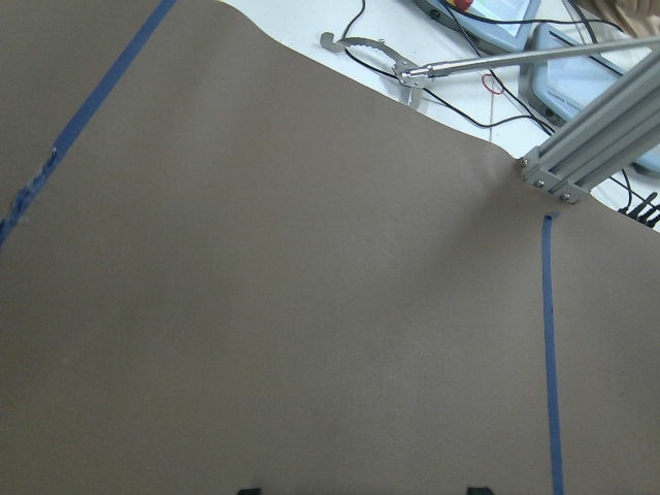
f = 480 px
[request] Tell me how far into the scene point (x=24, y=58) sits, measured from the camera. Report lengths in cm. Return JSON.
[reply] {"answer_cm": 33.8}
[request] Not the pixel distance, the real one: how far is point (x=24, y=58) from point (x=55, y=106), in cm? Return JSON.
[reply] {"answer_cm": 4.7}
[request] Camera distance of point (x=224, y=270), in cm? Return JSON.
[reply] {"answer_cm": 32.1}
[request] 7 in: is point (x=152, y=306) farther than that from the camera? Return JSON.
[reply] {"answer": true}
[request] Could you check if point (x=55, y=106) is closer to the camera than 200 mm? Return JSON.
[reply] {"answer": false}
